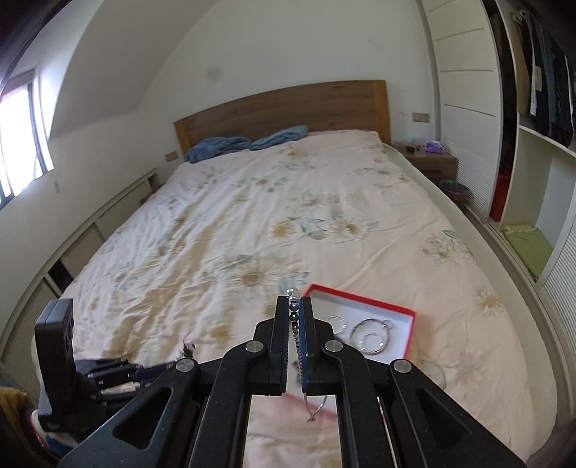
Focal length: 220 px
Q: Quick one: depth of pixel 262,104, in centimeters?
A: 153.7
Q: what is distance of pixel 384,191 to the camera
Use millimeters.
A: 764
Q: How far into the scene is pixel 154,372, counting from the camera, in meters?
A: 0.168
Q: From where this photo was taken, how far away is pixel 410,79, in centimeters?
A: 127.0
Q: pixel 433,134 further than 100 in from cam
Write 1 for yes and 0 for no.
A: 0
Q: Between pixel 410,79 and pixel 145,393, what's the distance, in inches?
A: 84.6
